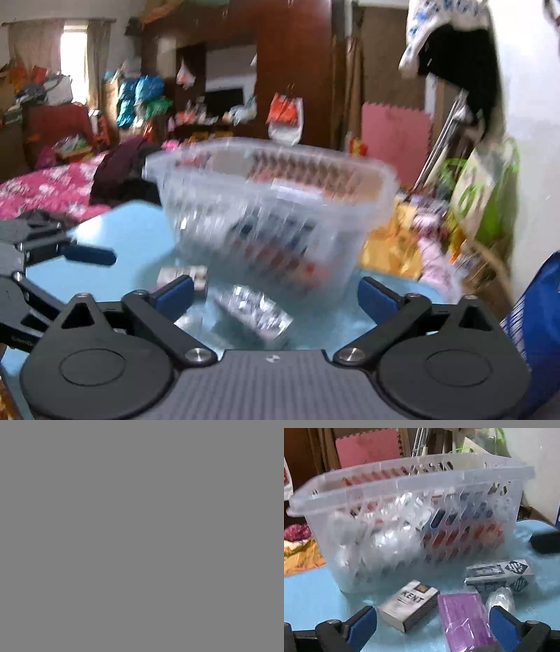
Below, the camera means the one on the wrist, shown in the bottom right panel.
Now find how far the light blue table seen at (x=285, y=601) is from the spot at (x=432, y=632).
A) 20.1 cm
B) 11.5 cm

A) 20.1 cm

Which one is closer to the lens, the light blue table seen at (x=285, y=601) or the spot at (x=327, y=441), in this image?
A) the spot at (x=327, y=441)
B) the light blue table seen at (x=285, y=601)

B) the light blue table seen at (x=285, y=601)

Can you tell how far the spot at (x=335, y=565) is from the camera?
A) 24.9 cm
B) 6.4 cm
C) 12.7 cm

A) 24.9 cm

